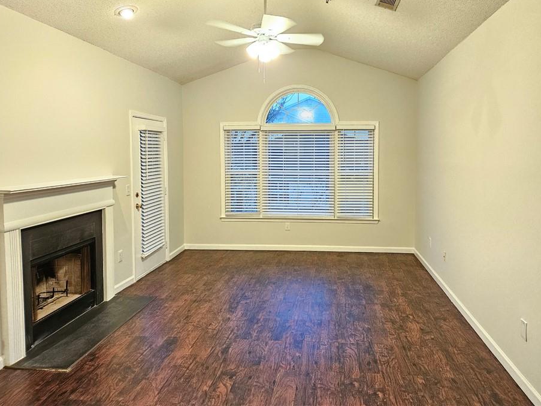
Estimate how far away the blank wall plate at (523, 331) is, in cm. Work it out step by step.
Opposite edges: (523, 318), (525, 341)
Actual span: about 15.2 cm
Apparent span = sqrt((525 - 523)^2 + (341 - 318)^2) = 23 px
Focal length: about 410 px
Distance from the camera = focal length * actual span / apparent span = 410 * 15.2 / 23 = 271.0 cm
